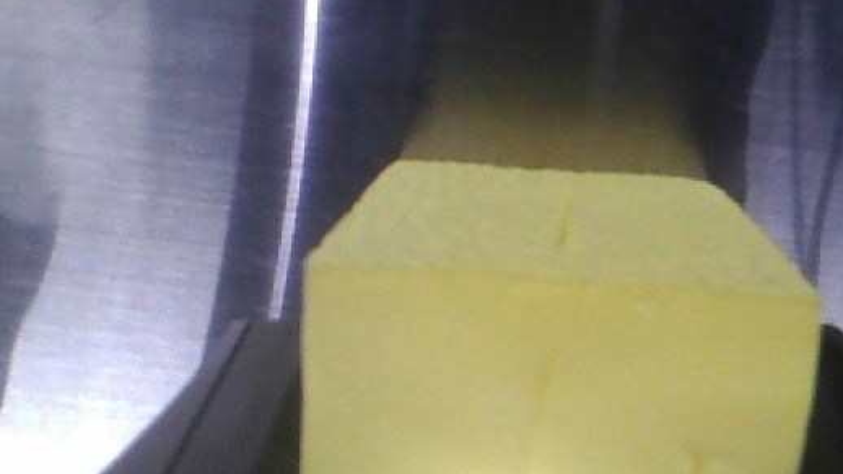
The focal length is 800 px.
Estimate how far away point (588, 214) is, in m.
0.097
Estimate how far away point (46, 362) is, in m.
0.141
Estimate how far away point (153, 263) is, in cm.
13.7
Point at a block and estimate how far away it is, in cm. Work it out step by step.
Location: (554, 355)
Edges: (304, 371), (812, 378)
Size in pixels = sqrt((812 - 304)^2 + (378 - 371)^2) = 508 px
True size: about 4.9 cm
Depth = focal length * true size / size in pixels = 800 * 4.9 / 508 = 7.7 cm
